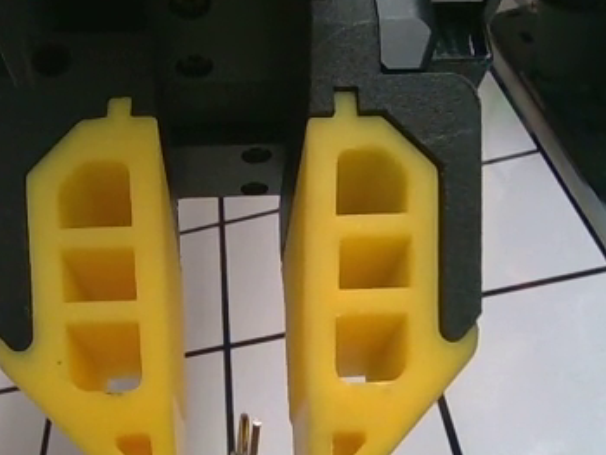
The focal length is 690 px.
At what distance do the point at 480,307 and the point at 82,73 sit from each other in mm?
70

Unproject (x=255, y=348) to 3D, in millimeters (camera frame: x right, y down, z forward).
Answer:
(-25, 64, 360)

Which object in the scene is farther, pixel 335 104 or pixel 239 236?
pixel 239 236

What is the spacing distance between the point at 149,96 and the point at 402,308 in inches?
1.96

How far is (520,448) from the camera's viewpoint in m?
0.295

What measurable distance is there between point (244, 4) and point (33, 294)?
56 mm

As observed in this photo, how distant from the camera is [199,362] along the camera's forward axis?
0.359m

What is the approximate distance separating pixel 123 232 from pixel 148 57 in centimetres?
2.9

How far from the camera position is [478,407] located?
0.312 meters

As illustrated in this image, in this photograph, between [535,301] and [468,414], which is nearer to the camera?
[468,414]

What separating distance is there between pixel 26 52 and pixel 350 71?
0.173 feet

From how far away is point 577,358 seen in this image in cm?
32.2

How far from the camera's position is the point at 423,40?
4.26 inches

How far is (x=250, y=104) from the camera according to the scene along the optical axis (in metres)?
0.134

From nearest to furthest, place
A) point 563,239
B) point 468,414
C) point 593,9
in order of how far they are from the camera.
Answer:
1. point 468,414
2. point 563,239
3. point 593,9

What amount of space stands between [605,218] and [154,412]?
0.338 meters

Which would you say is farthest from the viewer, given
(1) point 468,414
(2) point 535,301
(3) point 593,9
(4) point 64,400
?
(3) point 593,9

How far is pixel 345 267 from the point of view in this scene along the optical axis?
0.355 ft

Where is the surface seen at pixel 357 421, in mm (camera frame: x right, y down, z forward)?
(8, 28, 99)

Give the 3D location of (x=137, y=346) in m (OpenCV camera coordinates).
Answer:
(-0.026, 0.018, 0.103)

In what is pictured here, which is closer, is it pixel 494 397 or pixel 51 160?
pixel 51 160

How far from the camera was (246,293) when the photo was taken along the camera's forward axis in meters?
0.390

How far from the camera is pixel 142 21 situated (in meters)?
0.111
